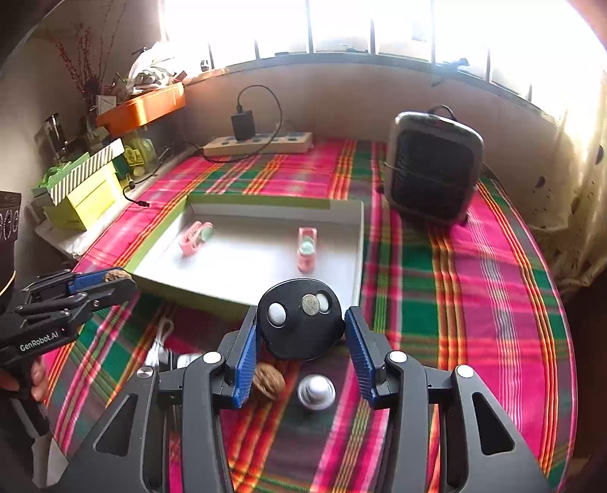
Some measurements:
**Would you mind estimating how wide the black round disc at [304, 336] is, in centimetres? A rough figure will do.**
~4 cm.

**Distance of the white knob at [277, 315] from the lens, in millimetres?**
~108 mm.

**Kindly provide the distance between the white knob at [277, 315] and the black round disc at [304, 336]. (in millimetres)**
~17 mm.

